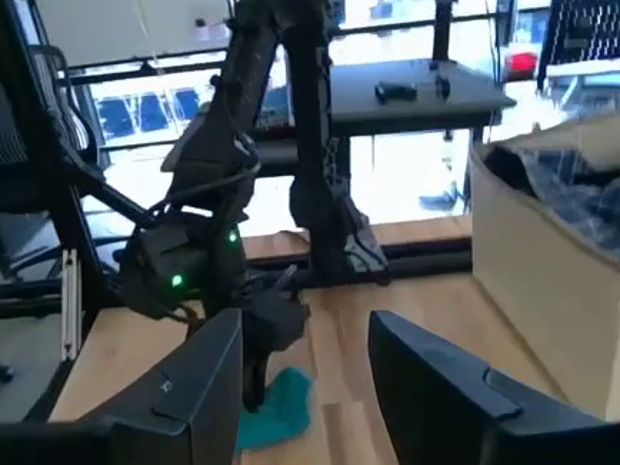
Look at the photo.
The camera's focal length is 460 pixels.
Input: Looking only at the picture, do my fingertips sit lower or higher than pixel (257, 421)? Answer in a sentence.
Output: The fingertips are higher in the picture.
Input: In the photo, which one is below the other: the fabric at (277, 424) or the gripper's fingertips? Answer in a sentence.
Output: In the photo, the fabric at (277, 424) is below the gripper's fingertips.
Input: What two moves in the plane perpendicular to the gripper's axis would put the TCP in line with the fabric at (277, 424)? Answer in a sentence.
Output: Go 0.6 centimeters left and 29.2 centimeters down.
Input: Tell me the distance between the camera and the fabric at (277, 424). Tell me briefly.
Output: About 49.2 centimeters from the camera.
